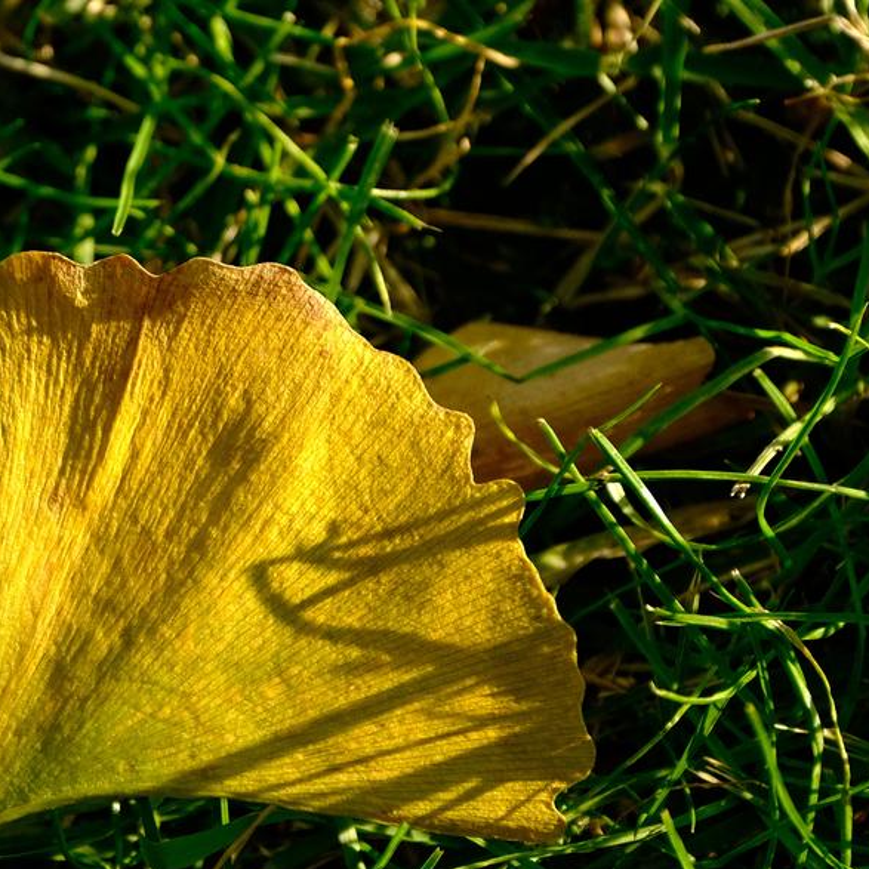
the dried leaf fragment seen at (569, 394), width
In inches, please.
0.4 inches
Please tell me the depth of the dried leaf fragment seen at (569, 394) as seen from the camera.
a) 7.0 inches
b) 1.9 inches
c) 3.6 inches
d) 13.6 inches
a) 7.0 inches
